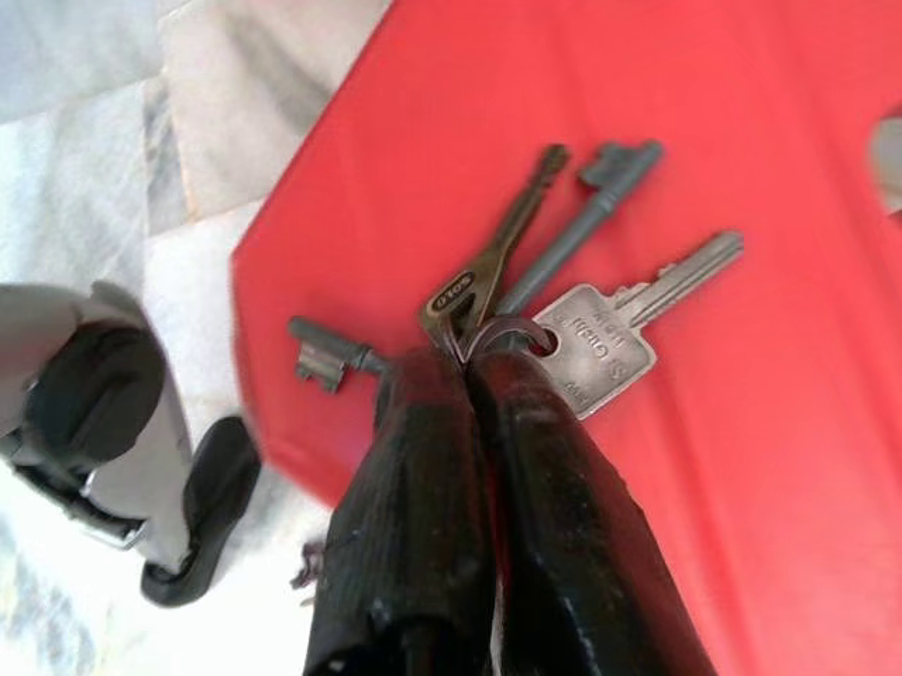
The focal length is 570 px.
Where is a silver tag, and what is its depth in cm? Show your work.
Location: (599, 358)
Opposite edges: (553, 303), (620, 390)
Size in the image = sqrt((620 - 553)^2 + (390 - 303)^2) = 110 px
Real size: about 2.2 cm
Depth = focal length * real size / size in the image = 570 * 2.2 / 110 = 11.4 cm
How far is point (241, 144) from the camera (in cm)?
65.6
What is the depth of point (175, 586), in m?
0.538
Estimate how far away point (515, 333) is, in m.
0.114
